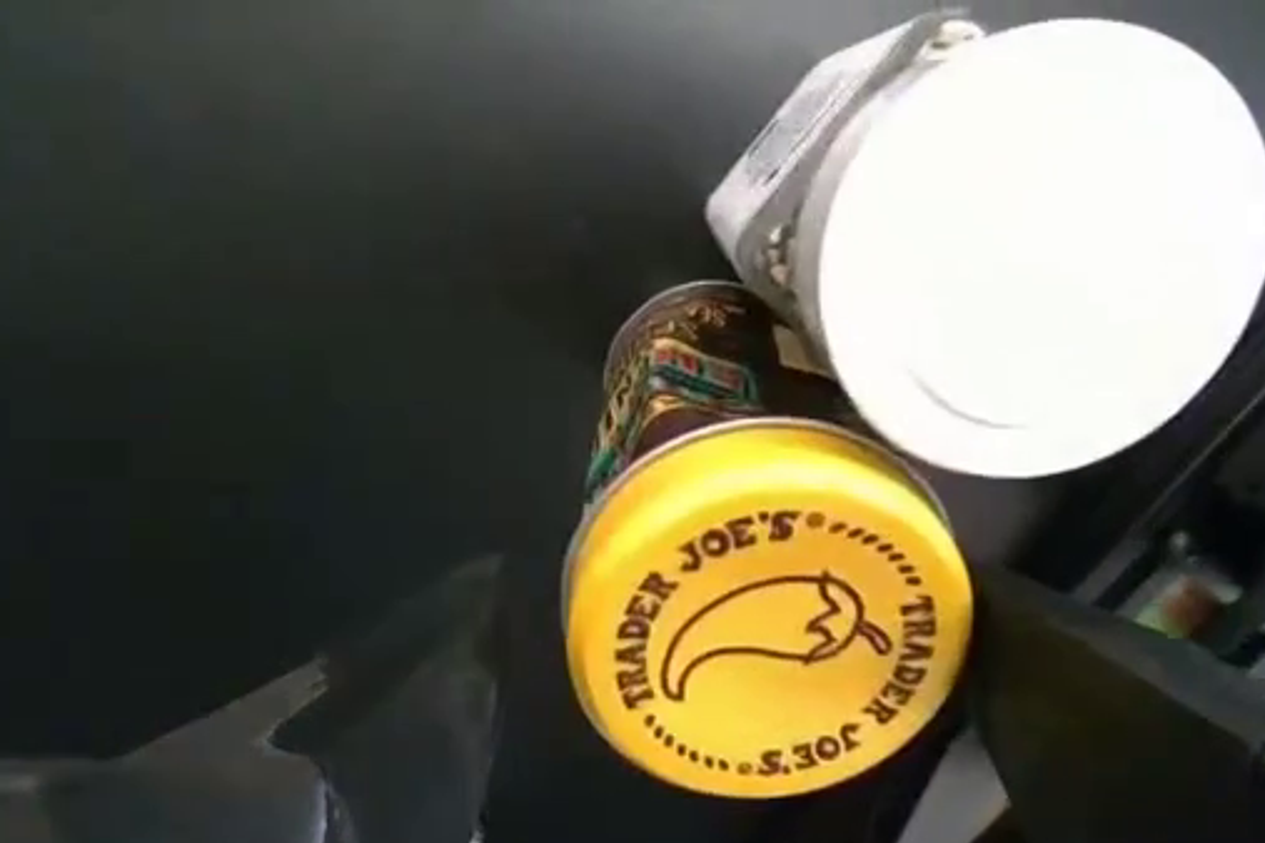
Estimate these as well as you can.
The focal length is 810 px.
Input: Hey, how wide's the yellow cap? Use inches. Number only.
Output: 1.8
